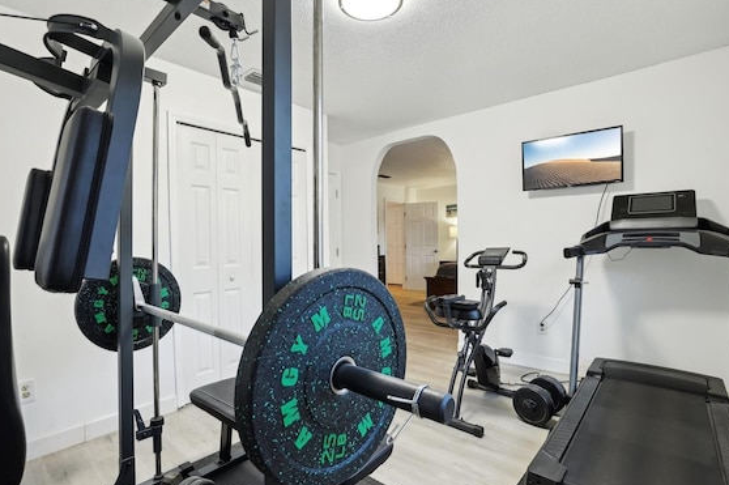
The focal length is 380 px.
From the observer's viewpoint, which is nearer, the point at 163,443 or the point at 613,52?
the point at 163,443

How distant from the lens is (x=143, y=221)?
2481 millimetres

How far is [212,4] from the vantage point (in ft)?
3.89

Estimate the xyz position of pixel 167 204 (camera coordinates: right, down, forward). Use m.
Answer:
(-1.36, -0.26, 2.63)

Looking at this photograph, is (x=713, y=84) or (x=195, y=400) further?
(x=713, y=84)

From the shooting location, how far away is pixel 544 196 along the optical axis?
11.0 feet

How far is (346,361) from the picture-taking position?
2.25ft

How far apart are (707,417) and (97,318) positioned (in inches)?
121

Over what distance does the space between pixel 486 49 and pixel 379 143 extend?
218cm

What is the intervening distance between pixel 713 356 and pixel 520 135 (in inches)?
86.1

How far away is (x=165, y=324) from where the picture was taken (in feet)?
5.99

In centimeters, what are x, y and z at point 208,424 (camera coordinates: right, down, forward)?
(-102, 118, 245)

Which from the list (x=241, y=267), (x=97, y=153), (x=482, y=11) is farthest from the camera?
(x=241, y=267)

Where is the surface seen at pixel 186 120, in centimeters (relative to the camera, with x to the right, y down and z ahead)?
(-129, -87, 275)

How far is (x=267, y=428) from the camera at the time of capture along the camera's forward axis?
1.93 feet

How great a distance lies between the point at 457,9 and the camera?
211cm

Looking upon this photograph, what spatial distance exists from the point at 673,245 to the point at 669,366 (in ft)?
3.76

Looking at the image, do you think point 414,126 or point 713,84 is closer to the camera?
point 713,84

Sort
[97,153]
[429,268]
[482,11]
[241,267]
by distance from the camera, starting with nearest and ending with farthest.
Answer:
[97,153] < [482,11] < [241,267] < [429,268]

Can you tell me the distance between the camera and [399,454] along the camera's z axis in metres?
2.10

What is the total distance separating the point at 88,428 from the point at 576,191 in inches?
152

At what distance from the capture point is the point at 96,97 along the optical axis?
996mm

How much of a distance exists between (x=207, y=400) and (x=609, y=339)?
9.75 ft
